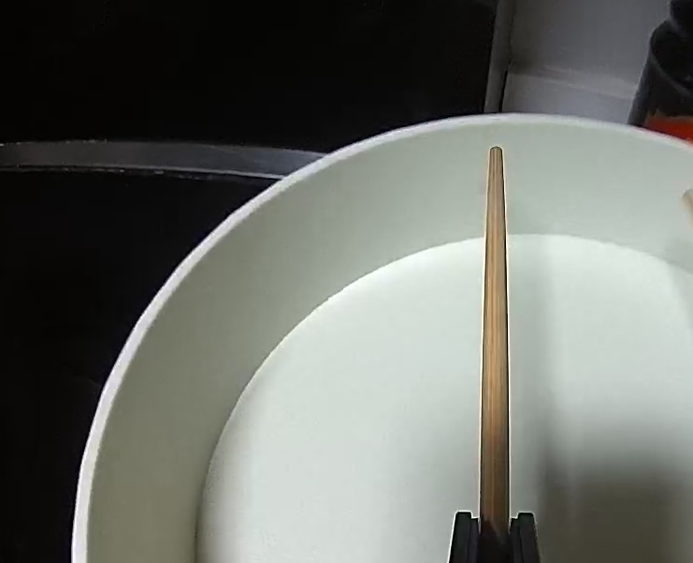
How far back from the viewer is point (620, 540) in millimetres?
156

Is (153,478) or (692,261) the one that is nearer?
(153,478)

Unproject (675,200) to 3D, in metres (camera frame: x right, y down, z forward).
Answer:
(0.132, -0.038, 0.208)

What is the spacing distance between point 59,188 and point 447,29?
271mm

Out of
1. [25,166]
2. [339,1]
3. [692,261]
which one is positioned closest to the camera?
[692,261]

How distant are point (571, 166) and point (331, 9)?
136 millimetres

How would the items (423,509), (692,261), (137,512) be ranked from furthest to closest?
(692,261) > (423,509) > (137,512)

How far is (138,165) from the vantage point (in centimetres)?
35.8

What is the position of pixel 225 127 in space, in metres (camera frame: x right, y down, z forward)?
(-0.074, -0.091, 0.329)

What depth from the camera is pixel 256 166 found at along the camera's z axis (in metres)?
0.329

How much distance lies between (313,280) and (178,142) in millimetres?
185

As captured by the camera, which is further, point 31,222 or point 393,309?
point 31,222

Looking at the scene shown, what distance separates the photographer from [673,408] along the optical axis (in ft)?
0.601

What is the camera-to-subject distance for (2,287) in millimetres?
305

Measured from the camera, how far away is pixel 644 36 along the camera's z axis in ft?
0.928

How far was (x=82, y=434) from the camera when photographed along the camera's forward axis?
0.226 m

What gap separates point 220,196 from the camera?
0.322 metres

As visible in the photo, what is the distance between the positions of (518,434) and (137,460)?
12.5 cm

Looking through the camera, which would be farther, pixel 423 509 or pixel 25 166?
pixel 25 166

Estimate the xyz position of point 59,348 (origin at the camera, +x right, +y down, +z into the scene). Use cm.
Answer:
(-14.8, 2.6, 26.6)

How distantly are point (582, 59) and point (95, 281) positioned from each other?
303 mm

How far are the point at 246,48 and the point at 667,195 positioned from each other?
218 millimetres

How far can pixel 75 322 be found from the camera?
0.276 m
